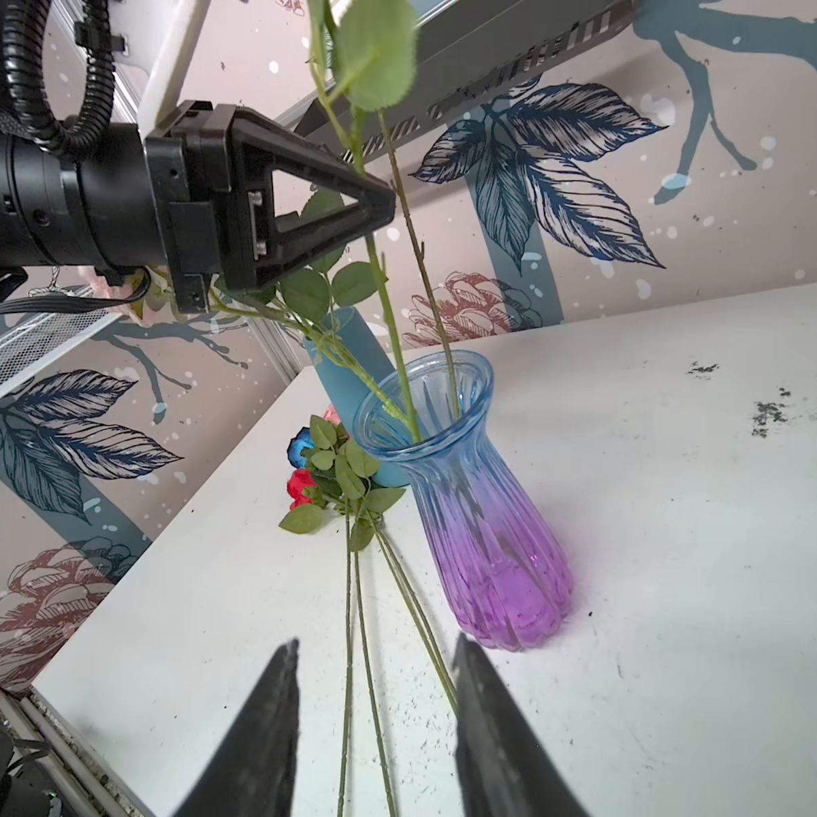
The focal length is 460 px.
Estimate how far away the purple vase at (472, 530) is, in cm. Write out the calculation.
Physical size ≈ 22.6 cm
Opposite edges: (408, 364), (518, 649)
Size in pixels = √((518 - 408)² + (649 - 364)²) = 305 px
Distance from the camera = focal length × physical size / size in pixels = 460 × 22.6 / 305 = 34.1 cm
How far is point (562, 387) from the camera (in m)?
0.600
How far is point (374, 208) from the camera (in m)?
0.227
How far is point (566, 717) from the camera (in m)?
0.326
